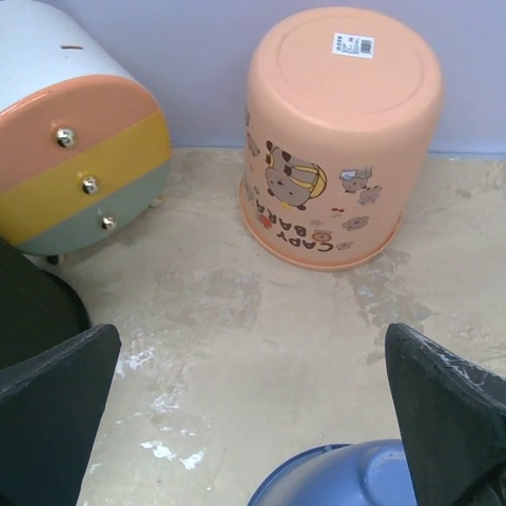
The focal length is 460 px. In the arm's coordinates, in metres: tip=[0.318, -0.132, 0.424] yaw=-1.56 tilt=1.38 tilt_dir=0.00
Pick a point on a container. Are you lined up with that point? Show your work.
Container: at (346, 81)
Spot straight below the gripper: (250, 468)
Error right in the picture ≈ 0.085 m
Error up in the picture ≈ 0.323 m
Picture right, in the arm's axes = (cos(yaw), sin(yaw)) = (cos(-1.56), sin(-1.56)) = (0.011, -1.000)
Picture up, in the arm's axes = (-sin(yaw), cos(yaw)) = (1.000, 0.011)
Move = error right · picture right + error up · picture up = 0.085 · (0.011, -1.000) + 0.323 · (1.000, 0.011) = (0.324, -0.081) m
Target = tip + move = (0.318, -0.132) + (0.324, -0.081) = (0.642, -0.213) m
Distance to move = √(0.324² + (-0.081)²) = 0.334 m
Lined up (within 0.02 m)? 0.334 ≥ 0.02, so no
